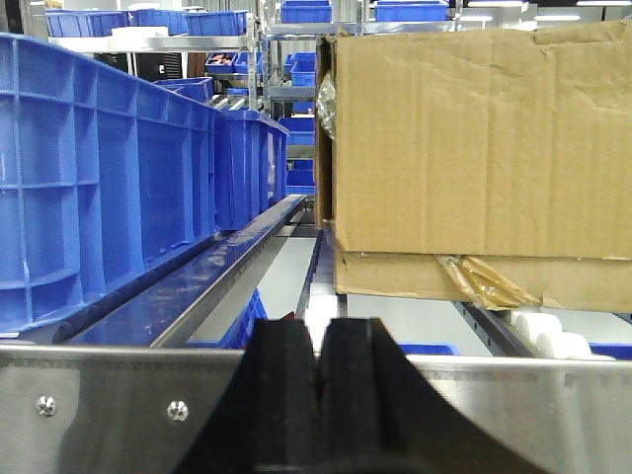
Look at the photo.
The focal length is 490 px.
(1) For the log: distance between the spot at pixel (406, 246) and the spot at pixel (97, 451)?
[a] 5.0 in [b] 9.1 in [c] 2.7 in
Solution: b
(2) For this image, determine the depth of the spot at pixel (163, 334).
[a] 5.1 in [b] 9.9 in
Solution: b
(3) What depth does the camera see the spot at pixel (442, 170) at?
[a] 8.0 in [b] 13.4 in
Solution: b
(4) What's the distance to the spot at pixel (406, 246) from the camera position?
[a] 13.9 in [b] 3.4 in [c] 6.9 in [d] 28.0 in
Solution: a
